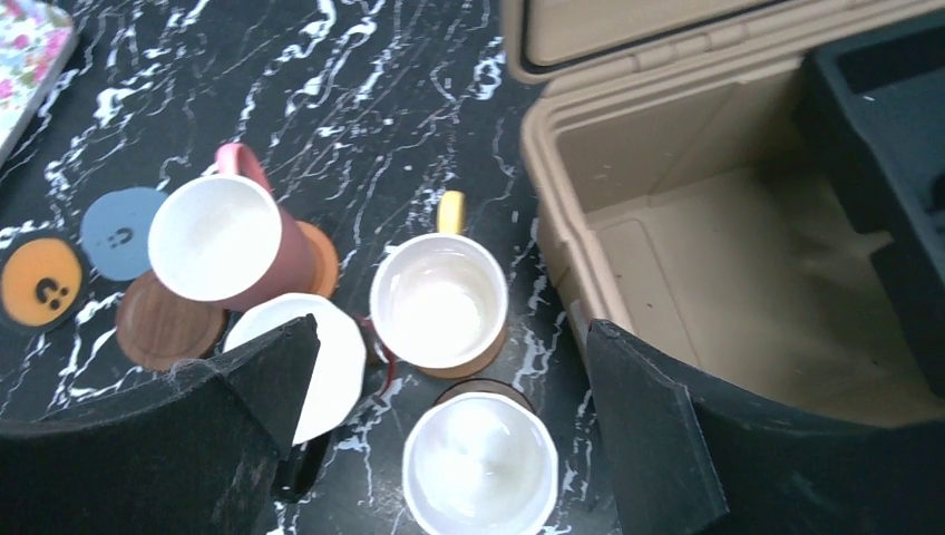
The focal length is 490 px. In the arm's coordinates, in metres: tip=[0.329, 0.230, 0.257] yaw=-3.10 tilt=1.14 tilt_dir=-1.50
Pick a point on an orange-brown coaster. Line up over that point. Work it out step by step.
Orange-brown coaster: pixel (168, 326)
Where the gripper would land: (469, 363)
Offset right in the picture: about -0.249 m
Offset up in the picture: about 0.039 m
Picture right, in the arm's axes = (cos(yaw), sin(yaw)) = (cos(-3.10), sin(-3.10)) = (-0.999, -0.042)
Picture up, in the arm's axes = (-sin(yaw), cos(yaw)) = (0.042, -0.999)
Move = offset right * picture right + offset up * picture up = -0.249 * (-0.999, -0.042) + 0.039 * (0.042, -0.999) = (0.250, -0.029) m
Target = tip + move = (0.329, 0.230) + (0.250, -0.029) = (0.579, 0.201) m
Distance to move = sqrt(0.250^2 + (-0.029)^2) = 0.252 m
Lined up before moving (within 0.02 m)? 0.252 >= 0.02, so no
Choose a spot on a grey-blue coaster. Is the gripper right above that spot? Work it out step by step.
Grey-blue coaster: pixel (119, 214)
Where the gripper would land: (469, 363)
Offset right in the picture: about -0.309 m
Offset up in the picture: about 0.137 m
Picture right, in the arm's axes = (cos(yaw), sin(yaw)) = (cos(-3.10), sin(-3.10)) = (-0.999, -0.042)
Picture up, in the arm's axes = (-sin(yaw), cos(yaw)) = (0.042, -0.999)
Move = offset right * picture right + offset up * picture up = -0.309 * (-0.999, -0.042) + 0.137 * (0.042, -0.999) = (0.314, -0.124) m
Target = tip + move = (0.329, 0.230) + (0.314, -0.124) = (0.643, 0.106) m
Distance to move = sqrt(0.314^2 + (-0.124)^2) = 0.338 m
Lined up (within 0.02 m)? 0.338 >= 0.02, so no
